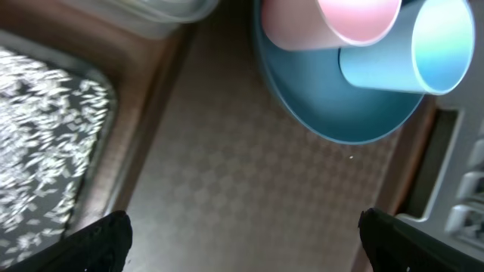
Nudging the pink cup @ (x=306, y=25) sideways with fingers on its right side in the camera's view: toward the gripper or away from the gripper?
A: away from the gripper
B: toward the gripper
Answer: B: toward the gripper
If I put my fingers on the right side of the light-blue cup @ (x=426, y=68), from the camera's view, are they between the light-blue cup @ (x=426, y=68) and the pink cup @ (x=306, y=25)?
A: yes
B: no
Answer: B: no
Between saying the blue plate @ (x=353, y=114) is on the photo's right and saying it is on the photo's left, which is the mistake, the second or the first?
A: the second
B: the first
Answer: A: the second
